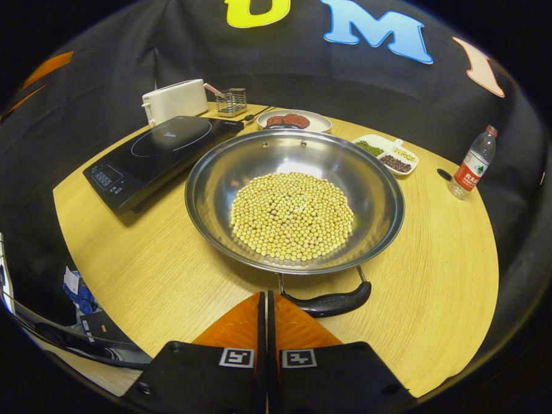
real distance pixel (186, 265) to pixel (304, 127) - 48 centimeters.
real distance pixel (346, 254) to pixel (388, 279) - 8 centimeters.
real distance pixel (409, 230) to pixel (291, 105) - 64 centimeters.
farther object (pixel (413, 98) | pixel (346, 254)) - Pixel (413, 98).
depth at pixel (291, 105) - 66 centimeters.
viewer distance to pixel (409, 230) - 27 centimeters.
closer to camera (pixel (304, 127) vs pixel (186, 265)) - Pixel (186, 265).
